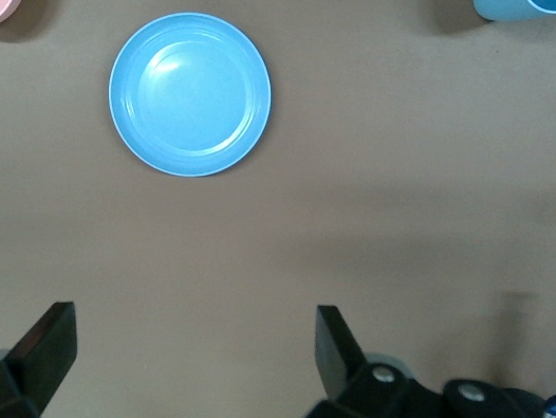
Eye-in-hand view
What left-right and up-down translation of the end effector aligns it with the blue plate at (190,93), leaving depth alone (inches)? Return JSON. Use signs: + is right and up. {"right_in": -1, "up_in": 4}
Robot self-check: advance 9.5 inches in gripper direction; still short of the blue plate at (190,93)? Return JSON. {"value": true}
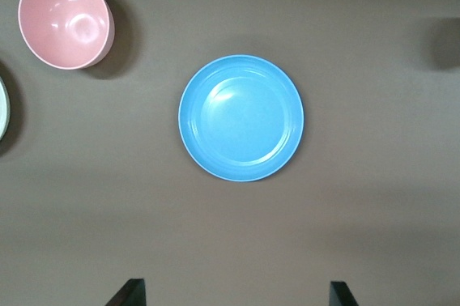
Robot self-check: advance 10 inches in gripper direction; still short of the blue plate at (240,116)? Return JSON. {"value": true}
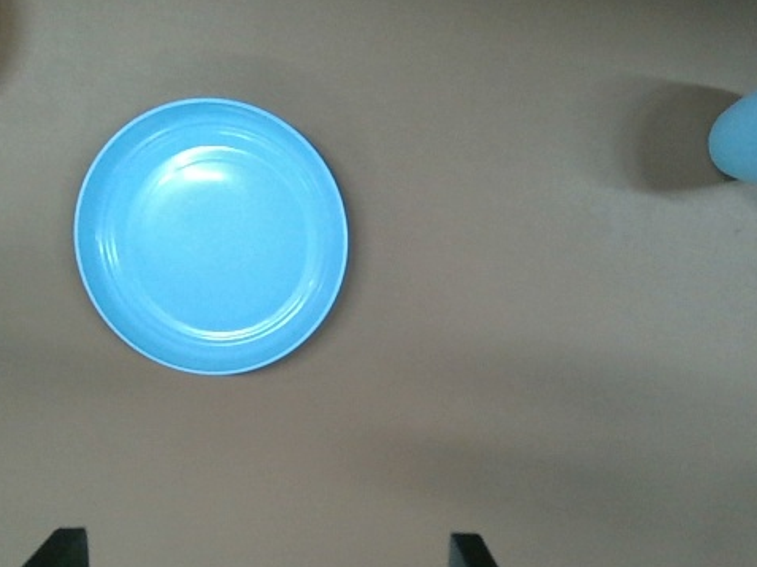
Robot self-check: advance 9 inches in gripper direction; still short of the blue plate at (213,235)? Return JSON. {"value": true}
